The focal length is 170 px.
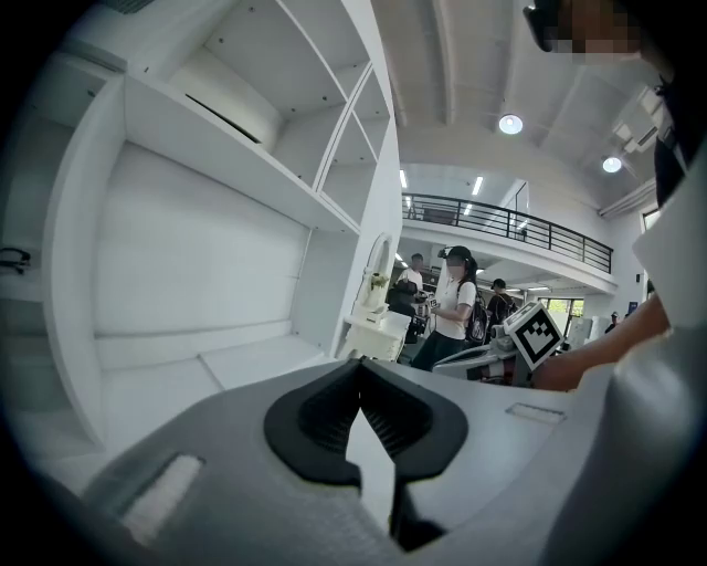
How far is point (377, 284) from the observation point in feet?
4.989

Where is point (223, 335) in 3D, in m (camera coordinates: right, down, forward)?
(-0.428, 0.187, 0.437)

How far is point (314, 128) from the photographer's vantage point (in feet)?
1.248

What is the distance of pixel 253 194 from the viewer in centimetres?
40.5

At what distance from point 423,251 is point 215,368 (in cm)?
501.2

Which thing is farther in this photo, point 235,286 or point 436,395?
point 235,286

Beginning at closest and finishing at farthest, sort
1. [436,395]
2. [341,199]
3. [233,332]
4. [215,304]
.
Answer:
[436,395] → [215,304] → [233,332] → [341,199]

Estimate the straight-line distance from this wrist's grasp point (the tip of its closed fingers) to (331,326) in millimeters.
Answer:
569

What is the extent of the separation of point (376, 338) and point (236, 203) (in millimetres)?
1160

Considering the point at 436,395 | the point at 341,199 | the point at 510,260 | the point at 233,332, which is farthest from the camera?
the point at 510,260

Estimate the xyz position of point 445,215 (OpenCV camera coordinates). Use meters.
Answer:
(2.393, -1.689, 4.048)

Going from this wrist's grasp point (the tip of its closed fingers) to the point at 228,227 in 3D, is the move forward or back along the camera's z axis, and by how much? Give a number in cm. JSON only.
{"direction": "forward", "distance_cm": 29.7}

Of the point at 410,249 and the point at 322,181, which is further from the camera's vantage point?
the point at 410,249

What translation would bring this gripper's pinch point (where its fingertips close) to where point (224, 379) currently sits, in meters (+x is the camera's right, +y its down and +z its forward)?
(-0.344, 0.207, 0.209)

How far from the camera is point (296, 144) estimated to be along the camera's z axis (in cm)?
39.9

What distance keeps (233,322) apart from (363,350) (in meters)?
0.987

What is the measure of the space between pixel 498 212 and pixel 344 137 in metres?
4.924

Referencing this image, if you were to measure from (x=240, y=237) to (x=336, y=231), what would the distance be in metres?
0.357

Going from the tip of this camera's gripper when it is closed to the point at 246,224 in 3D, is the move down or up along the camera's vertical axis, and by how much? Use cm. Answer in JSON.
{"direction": "up", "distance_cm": 22.0}

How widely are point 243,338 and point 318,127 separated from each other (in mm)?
720

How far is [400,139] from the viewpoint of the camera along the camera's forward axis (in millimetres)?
3910

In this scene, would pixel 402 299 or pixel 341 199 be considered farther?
pixel 402 299

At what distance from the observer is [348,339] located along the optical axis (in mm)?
1292

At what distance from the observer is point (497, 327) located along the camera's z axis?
215 millimetres

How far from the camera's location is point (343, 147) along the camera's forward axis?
0.557 m

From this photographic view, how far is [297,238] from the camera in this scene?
676 mm

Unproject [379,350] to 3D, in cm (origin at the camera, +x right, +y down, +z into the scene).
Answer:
(16.9, 55.2, 118.6)
